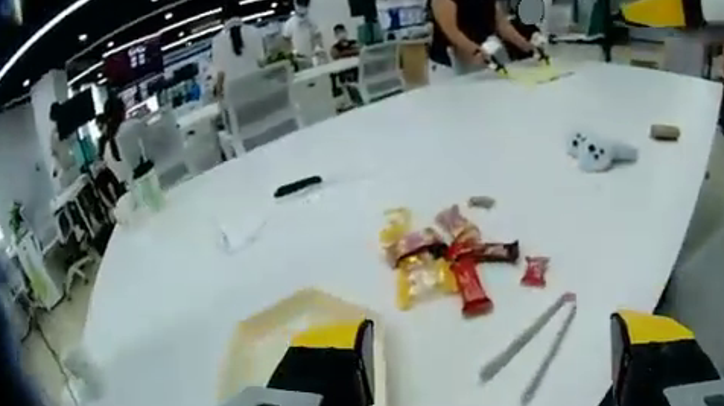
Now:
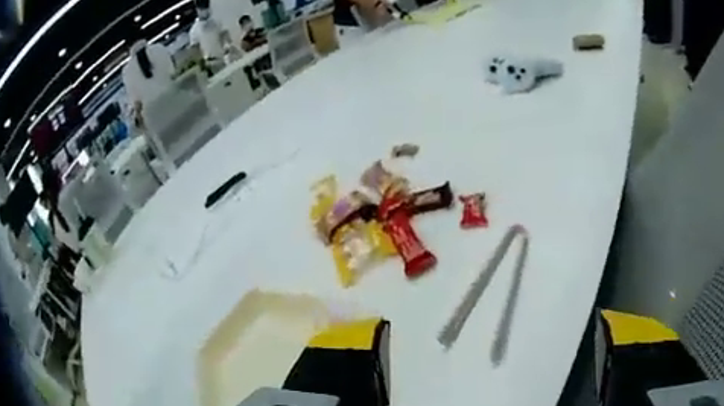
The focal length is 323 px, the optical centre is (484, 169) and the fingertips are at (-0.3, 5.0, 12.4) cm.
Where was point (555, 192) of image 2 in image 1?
[610, 270]
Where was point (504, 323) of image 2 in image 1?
[539, 374]
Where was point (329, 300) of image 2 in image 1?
[382, 317]
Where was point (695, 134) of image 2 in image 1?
out of view
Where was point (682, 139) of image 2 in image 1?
out of view
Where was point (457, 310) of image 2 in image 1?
[501, 354]
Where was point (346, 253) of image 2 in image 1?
[410, 280]
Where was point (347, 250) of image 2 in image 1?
[412, 278]
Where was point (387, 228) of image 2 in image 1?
[453, 268]
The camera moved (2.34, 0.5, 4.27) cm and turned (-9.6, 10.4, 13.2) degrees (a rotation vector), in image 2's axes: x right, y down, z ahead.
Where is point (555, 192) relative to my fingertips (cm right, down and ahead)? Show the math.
In image 1: (610, 270)
Lens distortion: too large to triangulate
Estimated depth ≈ 36.8 cm
Right of the camera = (x − centre x) × depth / focal length = (555 − 484) × 36.8 / 323 = 8.1 cm
Down from the camera = (y − centre y) × depth / focal length = (192 − 169) × 36.8 / 323 = 2.6 cm
Offset = (right, down, depth) − fingertips = (8.1, 2.6, 36.8) − (-0.3, 5.0, 12.4) = (8.4, -2.4, 24.4) cm
Between the fingers? no
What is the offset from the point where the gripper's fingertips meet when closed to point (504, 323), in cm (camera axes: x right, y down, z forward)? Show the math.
In image 1: (539, 374)
Lens distortion: too large to triangulate
Estimated depth ≈ 25.5 cm
Right of the camera ≈ 1.7 cm
Down from the camera ≈ 13.3 cm
Offset = (right, down, depth) − fingertips = (1.7, 13.3, 25.5) − (-0.3, 5.0, 12.4) = (2.0, 8.3, 13.1) cm
Between the fingers? no
